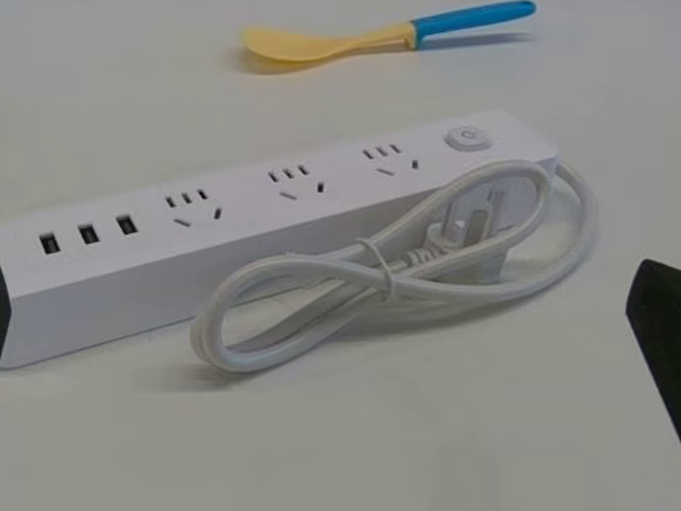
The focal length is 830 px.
- Distance from the point at (544, 334) to the point at (440, 199)?
A) 62 mm B) 43 mm
- A
- Tell me the distance from the viewpoint to the point at (440, 199).
A) 580 mm B) 167 mm C) 311 mm D) 90 mm
- C
- the camera and the point at (249, 448) less than 500 mm apart?
A) No B) Yes
- B
